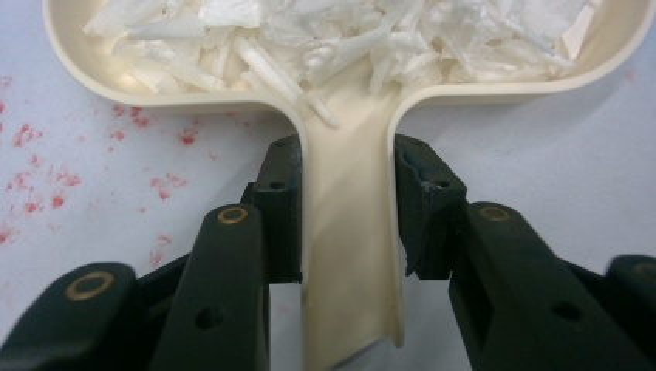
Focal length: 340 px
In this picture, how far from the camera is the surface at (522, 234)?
6.3 centimeters
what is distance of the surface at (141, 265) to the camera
11.5 centimeters
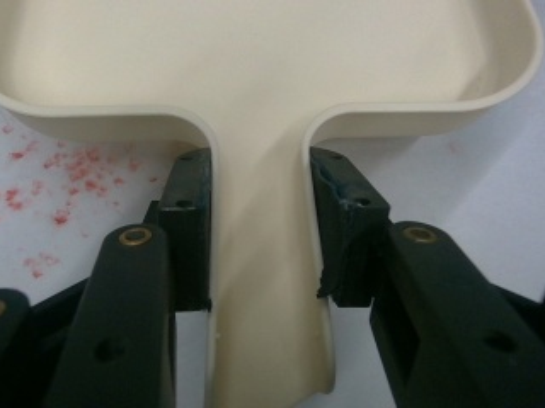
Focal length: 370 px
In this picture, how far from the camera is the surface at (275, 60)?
12.2 centimeters
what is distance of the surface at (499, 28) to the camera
12.1 centimeters
